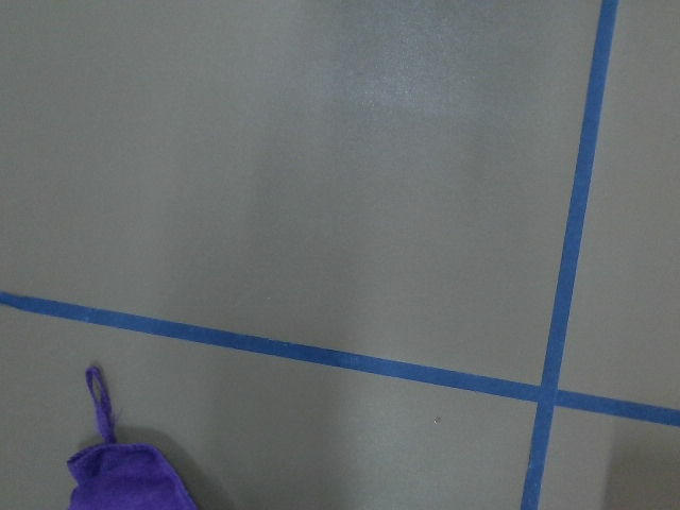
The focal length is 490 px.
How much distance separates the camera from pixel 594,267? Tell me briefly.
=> 29.9 centimeters, roughly.
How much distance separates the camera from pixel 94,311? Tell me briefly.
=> 31.2 centimeters, roughly.
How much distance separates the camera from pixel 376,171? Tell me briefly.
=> 30.7 centimeters, roughly.
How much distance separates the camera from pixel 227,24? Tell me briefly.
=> 31.4 centimeters, roughly.
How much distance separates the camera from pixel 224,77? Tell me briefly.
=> 31.3 centimeters, roughly.
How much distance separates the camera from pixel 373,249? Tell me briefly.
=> 30.5 centimeters, roughly.
